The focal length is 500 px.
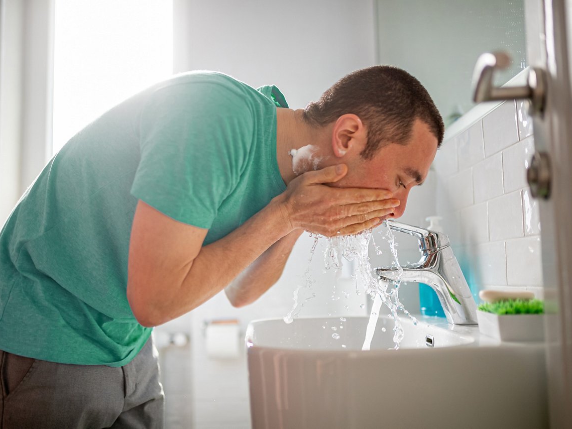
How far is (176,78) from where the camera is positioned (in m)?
0.69

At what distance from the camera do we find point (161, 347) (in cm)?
192

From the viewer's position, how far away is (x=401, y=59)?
1578 millimetres

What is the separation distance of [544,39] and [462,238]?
0.67 metres

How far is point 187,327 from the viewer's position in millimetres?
1981

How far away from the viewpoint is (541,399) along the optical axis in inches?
22.4

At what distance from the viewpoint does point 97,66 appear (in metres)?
2.02

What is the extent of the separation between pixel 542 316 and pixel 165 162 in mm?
494

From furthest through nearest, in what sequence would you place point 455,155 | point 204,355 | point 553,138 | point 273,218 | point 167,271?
1. point 204,355
2. point 455,155
3. point 273,218
4. point 167,271
5. point 553,138

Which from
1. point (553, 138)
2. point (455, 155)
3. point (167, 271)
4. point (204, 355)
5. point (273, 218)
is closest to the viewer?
point (553, 138)

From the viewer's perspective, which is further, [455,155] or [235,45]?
[235,45]

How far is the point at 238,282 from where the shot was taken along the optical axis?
106 cm

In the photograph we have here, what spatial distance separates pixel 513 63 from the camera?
0.92 metres

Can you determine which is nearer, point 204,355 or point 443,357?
point 443,357

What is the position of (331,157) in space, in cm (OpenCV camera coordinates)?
(8, -9, 84)

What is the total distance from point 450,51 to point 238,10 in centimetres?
96

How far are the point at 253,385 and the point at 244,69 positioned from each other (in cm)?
150

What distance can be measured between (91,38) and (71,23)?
11 cm

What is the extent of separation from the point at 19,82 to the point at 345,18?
1.29 m

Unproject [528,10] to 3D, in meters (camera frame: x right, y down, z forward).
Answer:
(0.27, -0.23, 0.57)

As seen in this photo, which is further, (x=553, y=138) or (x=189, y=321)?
(x=189, y=321)

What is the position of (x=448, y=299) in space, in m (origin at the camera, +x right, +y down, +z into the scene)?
(0.30, 0.16, 0.92)

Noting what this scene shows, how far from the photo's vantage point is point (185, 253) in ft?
2.05
